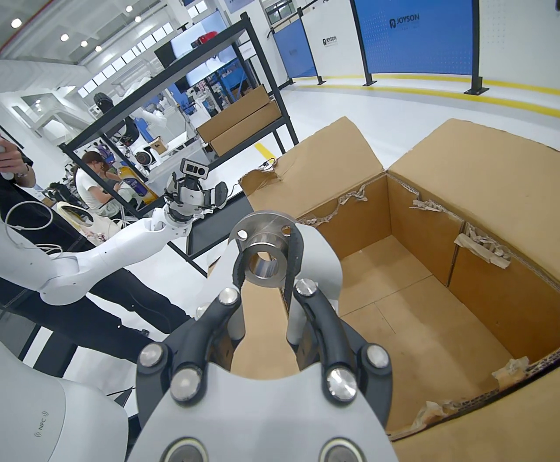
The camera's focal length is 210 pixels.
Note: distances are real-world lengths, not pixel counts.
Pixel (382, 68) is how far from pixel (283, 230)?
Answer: About 297.1 centimeters.
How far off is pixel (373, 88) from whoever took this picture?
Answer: About 241.6 centimeters.
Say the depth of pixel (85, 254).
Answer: About 54.1 centimeters.
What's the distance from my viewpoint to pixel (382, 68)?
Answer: About 212.0 centimeters.
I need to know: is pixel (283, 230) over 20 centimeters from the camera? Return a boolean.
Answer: False
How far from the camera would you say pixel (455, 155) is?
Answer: About 26.6 centimeters.
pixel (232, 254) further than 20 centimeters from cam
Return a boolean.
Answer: False
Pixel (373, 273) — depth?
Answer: About 40.3 centimeters.
